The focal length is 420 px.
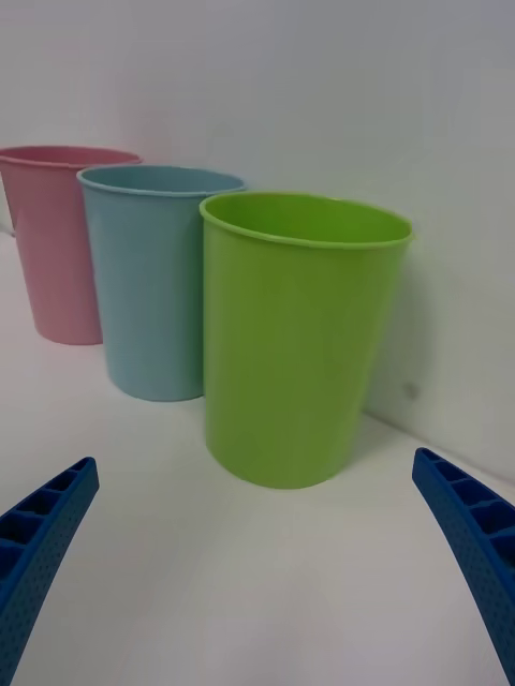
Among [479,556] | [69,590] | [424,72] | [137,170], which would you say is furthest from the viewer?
[137,170]

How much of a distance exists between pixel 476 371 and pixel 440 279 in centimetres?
9.3

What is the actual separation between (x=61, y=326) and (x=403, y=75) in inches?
18.18

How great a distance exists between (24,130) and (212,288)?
0.632 meters

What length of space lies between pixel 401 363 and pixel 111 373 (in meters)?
0.320

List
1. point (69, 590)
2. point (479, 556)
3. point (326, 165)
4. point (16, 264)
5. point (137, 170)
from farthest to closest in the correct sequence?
1. point (16, 264)
2. point (137, 170)
3. point (326, 165)
4. point (69, 590)
5. point (479, 556)

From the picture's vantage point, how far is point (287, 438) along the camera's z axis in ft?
1.130

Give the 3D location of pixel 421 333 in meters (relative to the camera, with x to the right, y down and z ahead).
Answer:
(0.163, -0.012, 0.407)

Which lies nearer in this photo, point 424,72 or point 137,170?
point 424,72

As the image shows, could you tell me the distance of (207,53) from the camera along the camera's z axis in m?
0.440

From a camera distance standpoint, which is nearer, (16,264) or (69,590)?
(69,590)

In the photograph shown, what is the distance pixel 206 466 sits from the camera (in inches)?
15.32

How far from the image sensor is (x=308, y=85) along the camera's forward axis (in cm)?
38.8

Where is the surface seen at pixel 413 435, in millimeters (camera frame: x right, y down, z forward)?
(172, 96, 452)

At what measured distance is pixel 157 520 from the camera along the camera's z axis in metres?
0.335

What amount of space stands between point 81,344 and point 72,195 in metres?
0.193

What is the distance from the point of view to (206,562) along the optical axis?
1.010ft

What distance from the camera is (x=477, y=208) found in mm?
339

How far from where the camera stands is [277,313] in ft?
0.943

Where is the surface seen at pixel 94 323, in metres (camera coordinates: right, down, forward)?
(-0.202, -0.030, 0.539)

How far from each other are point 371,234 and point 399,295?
76 millimetres

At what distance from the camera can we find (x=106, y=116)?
0.571 metres

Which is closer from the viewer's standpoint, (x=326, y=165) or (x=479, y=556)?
(x=479, y=556)
